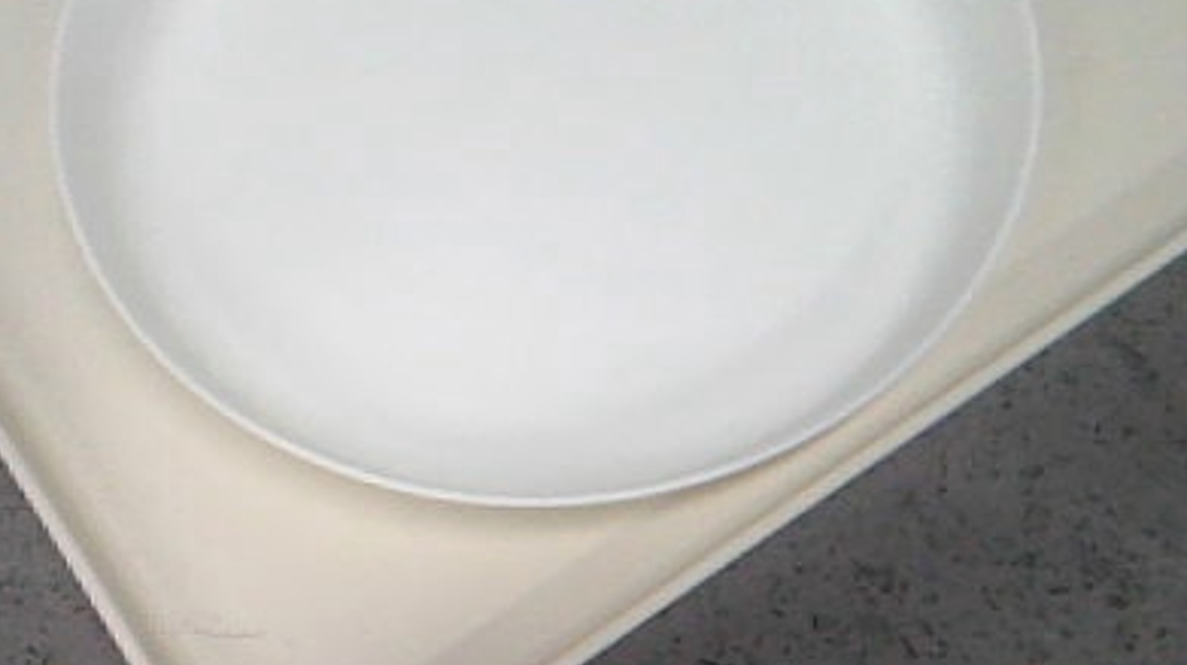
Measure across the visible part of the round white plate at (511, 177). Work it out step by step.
Physical span ≈ 17.6 cm
Edge pixels: (62, 180), (1021, 180)
Span in pixels = 1021 − 62 = 959 px
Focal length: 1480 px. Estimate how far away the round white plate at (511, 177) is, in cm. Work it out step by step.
Depth = focal length × physical span / span in pixels = 1480 × 17.6 / 959 = 27.2 cm
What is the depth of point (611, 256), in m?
0.284
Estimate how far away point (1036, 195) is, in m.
0.283
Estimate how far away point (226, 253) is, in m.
0.289
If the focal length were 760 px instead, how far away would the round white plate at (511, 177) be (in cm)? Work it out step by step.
Depth = focal length × physical span / span in pixels = 760 × 17.6 / 959 = 13.9 cm
